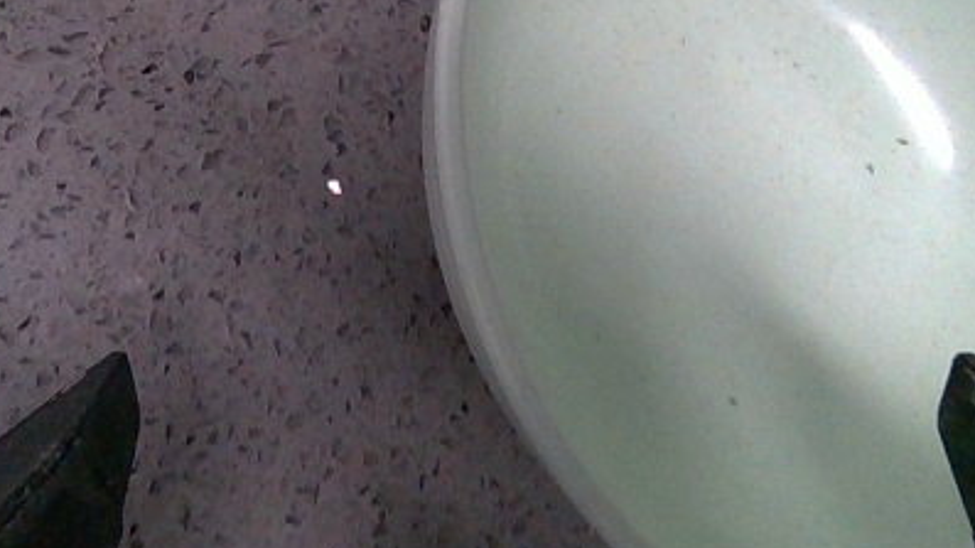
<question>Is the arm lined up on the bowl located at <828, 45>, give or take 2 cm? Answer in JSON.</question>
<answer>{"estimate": false}</answer>
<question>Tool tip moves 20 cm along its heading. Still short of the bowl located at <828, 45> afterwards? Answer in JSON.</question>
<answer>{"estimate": false}</answer>
